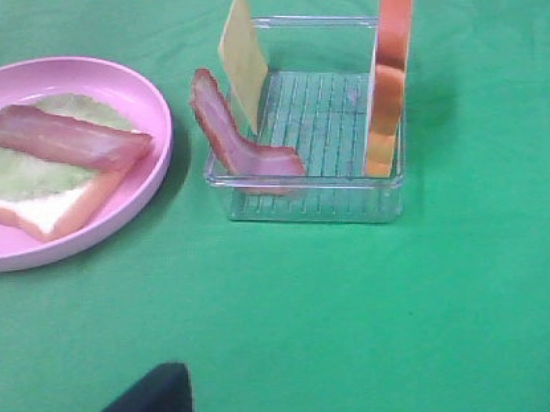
Find a red-pink strip and give the pixel. If something is missing from the image, reply missing.
=> <233, 135>
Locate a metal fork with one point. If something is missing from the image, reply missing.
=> missing
